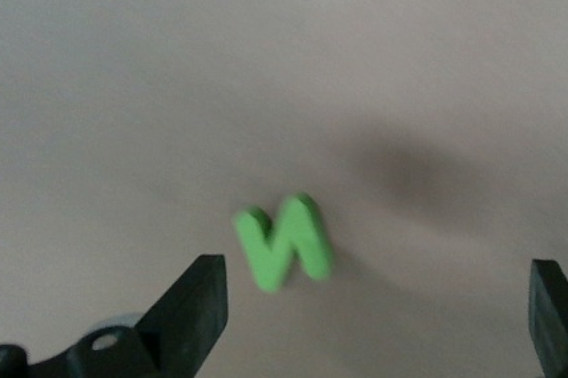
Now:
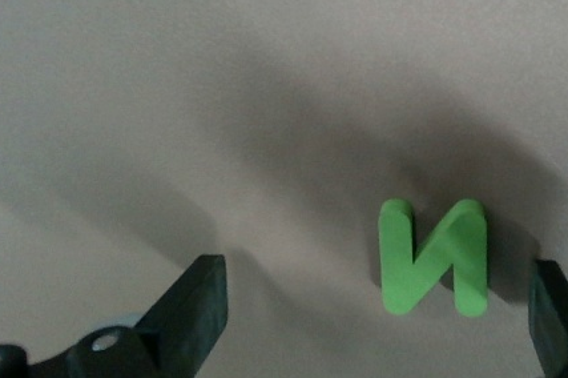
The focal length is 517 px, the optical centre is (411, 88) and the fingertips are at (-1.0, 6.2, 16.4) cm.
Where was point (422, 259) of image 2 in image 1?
[277, 245]
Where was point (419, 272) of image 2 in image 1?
[277, 255]
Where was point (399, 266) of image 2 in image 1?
[262, 254]
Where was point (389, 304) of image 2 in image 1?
[262, 285]
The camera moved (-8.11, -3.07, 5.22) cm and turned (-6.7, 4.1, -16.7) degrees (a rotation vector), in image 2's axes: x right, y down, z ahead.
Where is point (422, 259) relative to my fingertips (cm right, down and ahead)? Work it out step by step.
Match in image 1: (277, 245)
Lens distortion: small
Without the rotation = (277, 245) rotated by (6.7, -4.1, 16.7) degrees = (210, 135)
Shift in x = 210 - 422 = -212 px
Pixels from centre = 210 - 411 = -201 px
Depth = (focal length * move right - pixels from centre * move ahead) / shift = (517 * (-8.11) - (-201) * 5.22) / (-212) = (-4192.87 - (-1049.22)) / (-212) = -3143.65 / (-212) = 14.8 cm
Right of the camera = (x - centre x) * depth / focal length = (422 - 411) * 14.8 / 517 = 0.3 cm
Down from the camera = (y - centre y) * depth / focal length = (259 - 88) * 14.8 / 517 = 4.9 cm
Offset = (right, down, depth) - fingertips = (0.3, 4.9, 14.8) - (-1.0, 6.2, 16.4) = (1.3, -1.3, -1.6) cm
Between the fingers? maybe
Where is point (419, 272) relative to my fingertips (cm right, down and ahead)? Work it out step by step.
Match in image 1: (277, 255)
Lens distortion: small
Without the rotation = (277, 255) rotated by (6.7, -4.1, 16.7) degrees = (207, 144)
Shift in x = 207 - 419 = -212 px
Pixels from centre = 207 - 411 = -204 px
Depth = (focal length * move right - pixels from centre * move ahead) / shift = (517 * (-8.11) - (-204) * 5.22) / (-212) = (-4192.87 - (-1064.88)) / (-212) = -3127.99 / (-212) = 14.8 cm
Right of the camera = (x - centre x) * depth / focal length = (419 - 411) * 14.8 / 517 = 0.2 cm
Down from the camera = (y - centre y) * depth / focal length = (272 - 88) * 14.8 / 517 = 5.3 cm
Offset = (right, down, depth) - fingertips = (0.2, 5.3, 14.8) - (-1.0, 6.2, 16.4) = (1.2, -0.9, -1.6) cm
Between the fingers? maybe
